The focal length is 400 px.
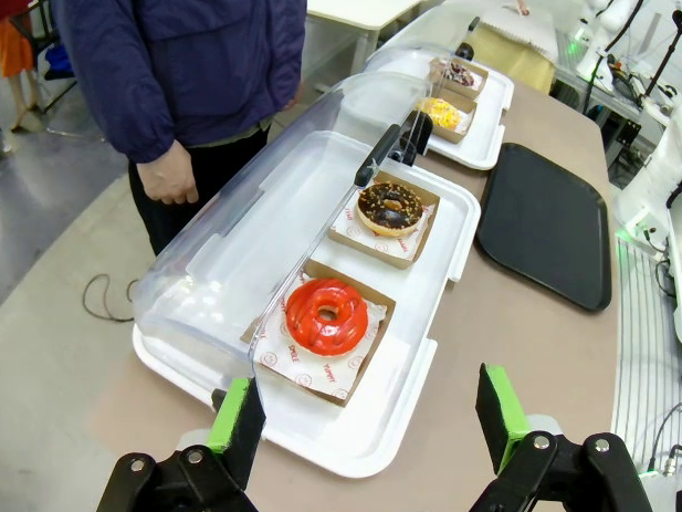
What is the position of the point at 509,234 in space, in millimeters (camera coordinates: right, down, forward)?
(270, -34, 606)

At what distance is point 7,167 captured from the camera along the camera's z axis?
1634 mm

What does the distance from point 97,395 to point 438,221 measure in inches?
48.83

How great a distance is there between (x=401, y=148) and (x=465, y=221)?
149 millimetres

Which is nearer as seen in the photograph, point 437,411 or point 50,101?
point 437,411

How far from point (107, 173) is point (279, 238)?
161.7 cm

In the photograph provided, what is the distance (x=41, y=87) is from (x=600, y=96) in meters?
2.983

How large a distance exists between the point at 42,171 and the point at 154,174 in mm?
1720

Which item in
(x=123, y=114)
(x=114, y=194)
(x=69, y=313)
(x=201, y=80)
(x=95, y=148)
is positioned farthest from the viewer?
(x=95, y=148)

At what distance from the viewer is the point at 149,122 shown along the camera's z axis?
1.561 feet

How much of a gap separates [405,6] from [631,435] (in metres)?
1.434

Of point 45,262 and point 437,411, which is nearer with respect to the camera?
point 437,411

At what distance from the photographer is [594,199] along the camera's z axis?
718mm

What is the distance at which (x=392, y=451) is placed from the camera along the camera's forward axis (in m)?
0.361

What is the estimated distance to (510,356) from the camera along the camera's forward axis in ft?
1.563

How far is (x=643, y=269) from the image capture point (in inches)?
32.48

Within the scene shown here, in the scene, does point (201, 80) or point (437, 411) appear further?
point (201, 80)

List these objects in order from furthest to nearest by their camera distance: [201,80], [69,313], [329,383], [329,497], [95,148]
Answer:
[95,148] > [69,313] > [201,80] > [329,383] > [329,497]

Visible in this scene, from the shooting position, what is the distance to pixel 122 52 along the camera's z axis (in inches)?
16.23

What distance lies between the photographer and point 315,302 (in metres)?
0.431

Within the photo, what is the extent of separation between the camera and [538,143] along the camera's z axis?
2.626 ft

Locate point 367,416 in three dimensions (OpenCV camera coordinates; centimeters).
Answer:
(2.8, 17.0, 40.1)

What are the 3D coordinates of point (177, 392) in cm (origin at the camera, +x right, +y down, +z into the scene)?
(-17.7, 14.7, 39.1)
